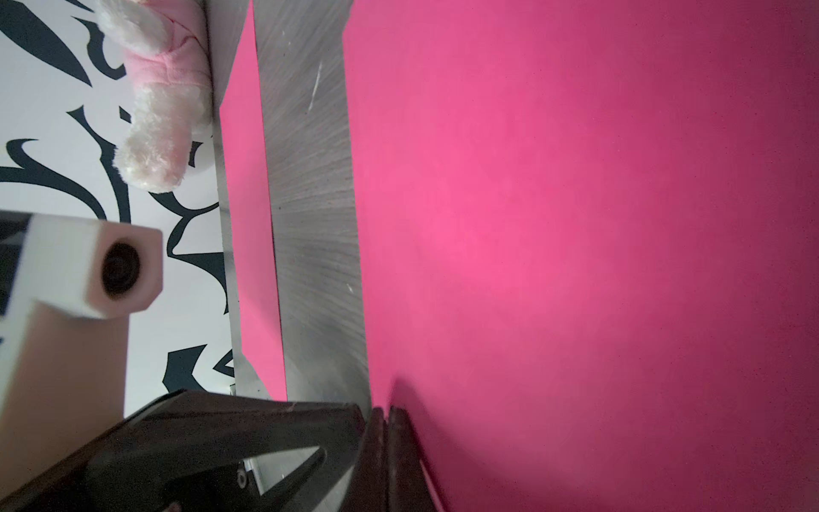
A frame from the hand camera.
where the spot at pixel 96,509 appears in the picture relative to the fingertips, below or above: Below.
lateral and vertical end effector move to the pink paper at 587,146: Right: 3.1 centimetres, up: 8.2 centimetres.
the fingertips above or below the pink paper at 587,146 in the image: Below.
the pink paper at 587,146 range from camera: 4.7 centimetres.
